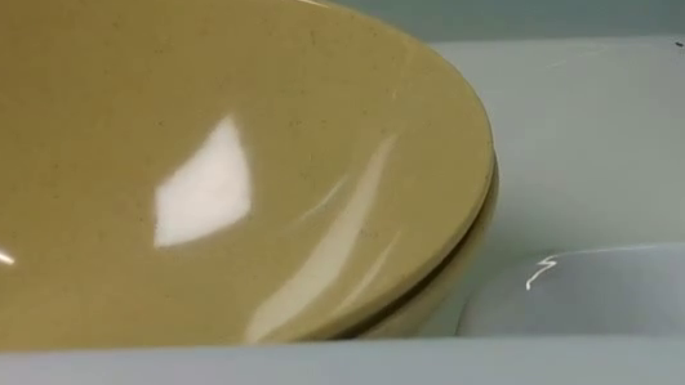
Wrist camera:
(1) Distance from camera: which is greater, pixel (338, 367) or pixel (328, 268)?
Solution: It would be pixel (328, 268).
(2) Distance from camera: which is greater, pixel (489, 143) or pixel (348, 135)?
Solution: It would be pixel (348, 135).
(3) Distance from camera: which is greater, pixel (350, 97) or pixel (501, 23)?
Solution: It would be pixel (501, 23).
